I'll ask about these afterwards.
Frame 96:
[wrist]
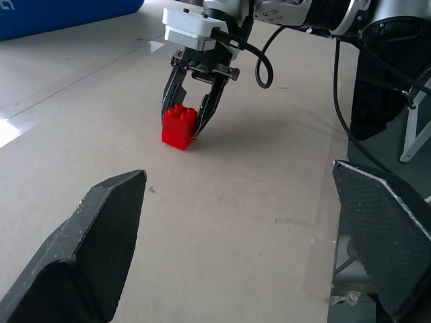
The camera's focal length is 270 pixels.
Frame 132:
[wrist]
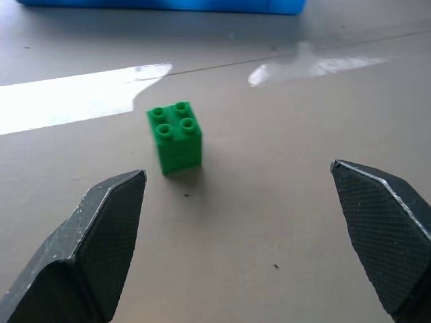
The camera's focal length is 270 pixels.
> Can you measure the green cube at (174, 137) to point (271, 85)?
11.0 centimeters.
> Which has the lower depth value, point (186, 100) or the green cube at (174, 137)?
The green cube at (174, 137).
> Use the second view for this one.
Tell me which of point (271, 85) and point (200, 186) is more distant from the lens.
Point (271, 85).
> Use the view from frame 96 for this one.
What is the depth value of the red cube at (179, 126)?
28.1 centimeters.
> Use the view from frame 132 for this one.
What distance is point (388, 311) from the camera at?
6.7 centimeters.
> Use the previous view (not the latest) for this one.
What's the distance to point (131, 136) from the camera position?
29.5 centimeters.
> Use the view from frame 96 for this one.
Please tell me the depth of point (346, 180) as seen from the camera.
9.0 centimeters.
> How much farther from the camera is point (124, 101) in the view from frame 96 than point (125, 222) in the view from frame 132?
26.3 centimeters.
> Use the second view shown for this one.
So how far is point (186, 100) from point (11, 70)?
14.4 centimeters.
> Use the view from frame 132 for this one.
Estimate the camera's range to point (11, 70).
21.3 centimeters.
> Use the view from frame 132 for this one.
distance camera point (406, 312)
6.2 centimeters.
